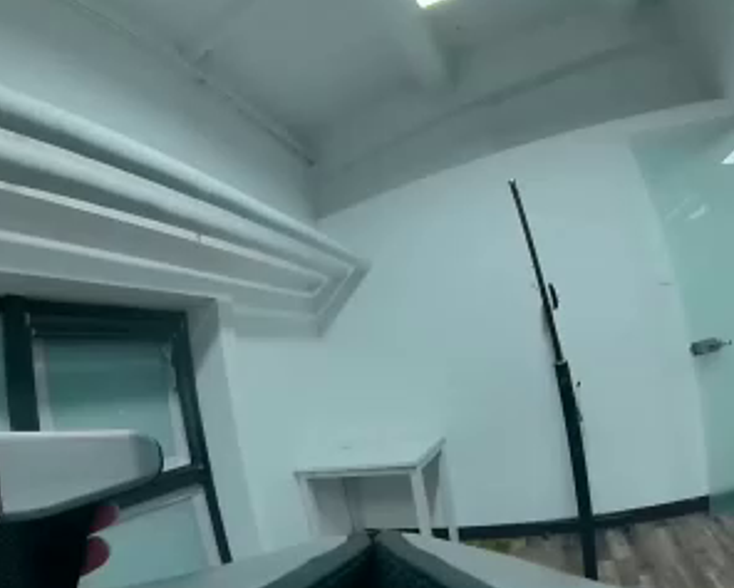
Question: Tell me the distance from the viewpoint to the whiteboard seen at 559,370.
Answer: Depth: 3 feet.

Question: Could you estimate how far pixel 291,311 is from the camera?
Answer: I'd estimate 9 feet.

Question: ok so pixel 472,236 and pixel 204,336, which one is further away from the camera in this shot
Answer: Pixel 472,236 is farther.

